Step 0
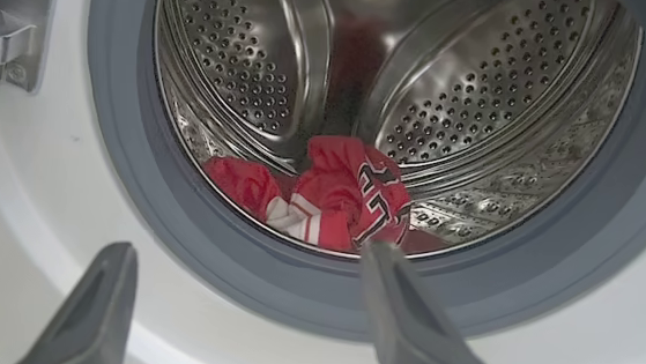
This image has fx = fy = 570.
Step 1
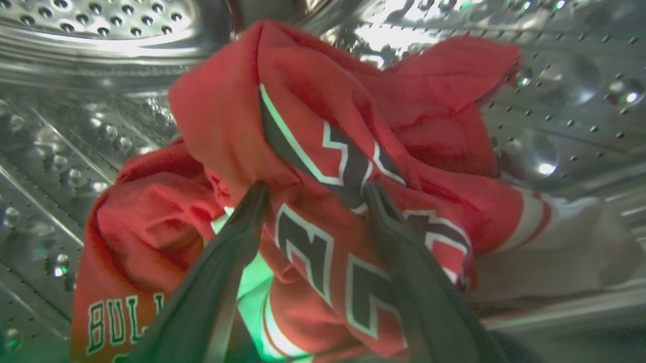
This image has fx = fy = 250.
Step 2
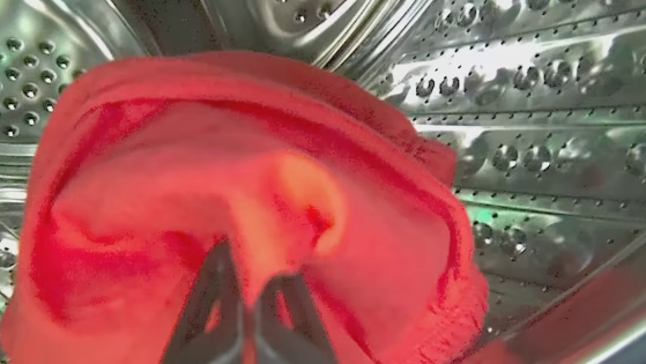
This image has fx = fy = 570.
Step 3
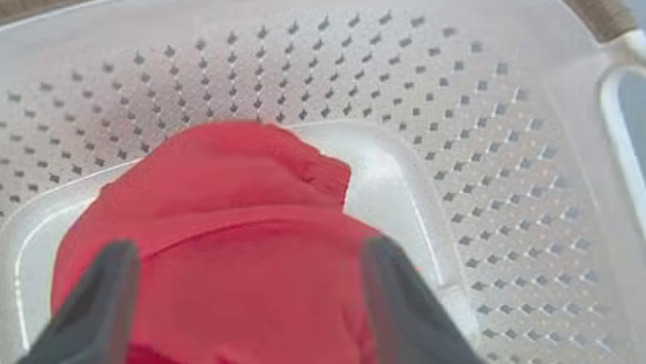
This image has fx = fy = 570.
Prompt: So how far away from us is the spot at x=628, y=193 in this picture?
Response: 23.1 cm

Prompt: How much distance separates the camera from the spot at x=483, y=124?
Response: 29.6 cm

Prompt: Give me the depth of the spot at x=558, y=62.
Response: 24.1 cm

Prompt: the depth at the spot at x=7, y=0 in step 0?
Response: 29.7 cm

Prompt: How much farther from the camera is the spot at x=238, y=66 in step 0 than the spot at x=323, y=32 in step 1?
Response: 45.4 cm

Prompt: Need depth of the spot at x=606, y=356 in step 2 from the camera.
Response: 16.7 cm

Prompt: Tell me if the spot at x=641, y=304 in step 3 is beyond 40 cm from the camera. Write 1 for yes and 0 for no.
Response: 0

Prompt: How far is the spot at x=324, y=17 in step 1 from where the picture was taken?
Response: 26.0 cm

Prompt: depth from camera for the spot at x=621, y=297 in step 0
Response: 36.6 cm

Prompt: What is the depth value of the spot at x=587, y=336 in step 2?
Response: 17.5 cm

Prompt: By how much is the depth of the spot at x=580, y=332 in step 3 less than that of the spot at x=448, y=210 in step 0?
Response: 46.2 cm

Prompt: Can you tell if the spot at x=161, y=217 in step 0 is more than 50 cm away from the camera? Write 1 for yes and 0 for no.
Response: 0

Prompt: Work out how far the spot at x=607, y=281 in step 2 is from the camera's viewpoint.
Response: 18.8 cm

